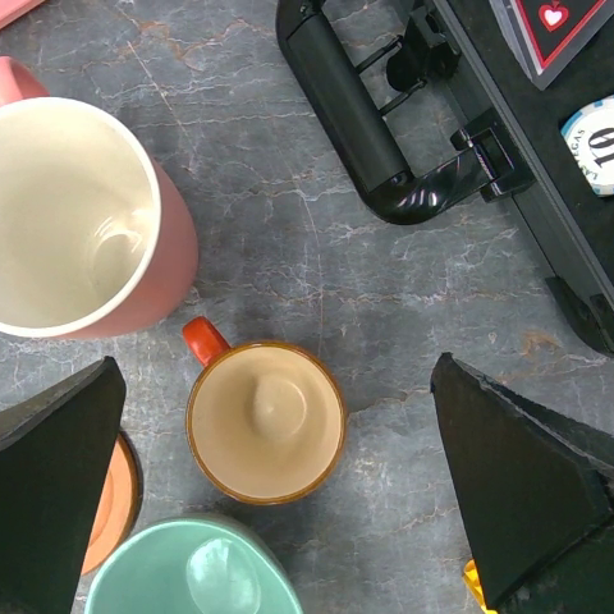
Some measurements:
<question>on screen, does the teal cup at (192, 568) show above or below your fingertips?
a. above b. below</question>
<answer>b.</answer>
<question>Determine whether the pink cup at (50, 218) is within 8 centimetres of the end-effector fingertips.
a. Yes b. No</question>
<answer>b.</answer>
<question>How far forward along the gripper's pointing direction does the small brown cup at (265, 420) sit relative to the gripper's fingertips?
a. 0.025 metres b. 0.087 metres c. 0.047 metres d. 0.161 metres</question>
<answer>c.</answer>
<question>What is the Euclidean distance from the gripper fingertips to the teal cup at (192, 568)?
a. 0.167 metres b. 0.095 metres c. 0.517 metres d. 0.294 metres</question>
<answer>a.</answer>
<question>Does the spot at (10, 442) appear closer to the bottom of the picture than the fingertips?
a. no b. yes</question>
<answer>b.</answer>
